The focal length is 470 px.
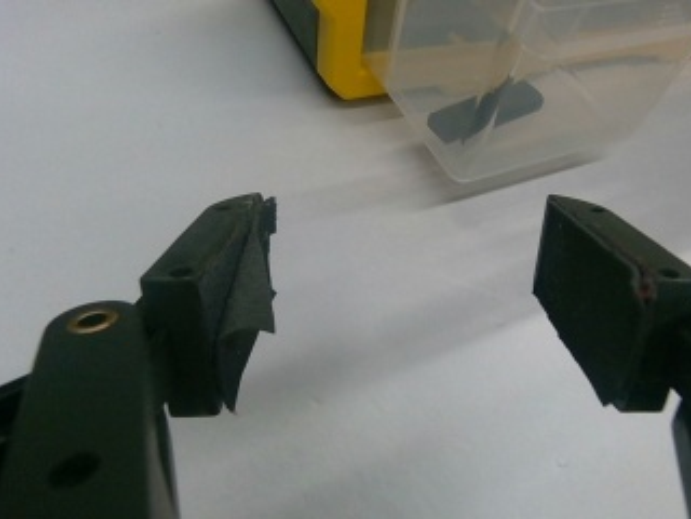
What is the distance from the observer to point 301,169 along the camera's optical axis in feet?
0.739

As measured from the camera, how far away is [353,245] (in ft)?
0.658

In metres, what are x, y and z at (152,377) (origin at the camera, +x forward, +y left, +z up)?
(0.066, 0.027, -0.016)

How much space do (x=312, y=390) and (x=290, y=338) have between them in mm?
21

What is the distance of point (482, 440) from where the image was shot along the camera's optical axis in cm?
15.5

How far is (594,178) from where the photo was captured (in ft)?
0.801

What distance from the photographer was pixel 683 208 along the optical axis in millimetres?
236

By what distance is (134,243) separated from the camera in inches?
7.51

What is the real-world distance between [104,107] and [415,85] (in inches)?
6.07

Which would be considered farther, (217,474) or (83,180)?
(83,180)

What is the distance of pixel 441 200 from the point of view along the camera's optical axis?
223 millimetres

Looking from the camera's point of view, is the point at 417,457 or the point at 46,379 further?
the point at 417,457

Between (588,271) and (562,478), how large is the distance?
0.312ft

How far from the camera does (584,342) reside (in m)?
0.091

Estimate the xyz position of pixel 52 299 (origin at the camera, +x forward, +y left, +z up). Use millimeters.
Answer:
(173, 104, -14)

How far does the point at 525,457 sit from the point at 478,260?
82 mm

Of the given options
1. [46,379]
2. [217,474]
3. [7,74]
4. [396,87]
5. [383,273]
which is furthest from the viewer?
[7,74]

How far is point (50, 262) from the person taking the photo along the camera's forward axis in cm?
18.2

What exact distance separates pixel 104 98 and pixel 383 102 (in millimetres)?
145

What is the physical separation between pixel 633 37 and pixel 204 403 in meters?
0.168

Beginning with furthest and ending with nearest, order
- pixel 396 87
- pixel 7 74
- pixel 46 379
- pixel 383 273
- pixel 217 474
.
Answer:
pixel 7 74, pixel 396 87, pixel 383 273, pixel 217 474, pixel 46 379

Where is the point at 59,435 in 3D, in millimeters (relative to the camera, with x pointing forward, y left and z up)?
(56, 33, -20)

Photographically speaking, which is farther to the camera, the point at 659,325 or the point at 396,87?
the point at 396,87
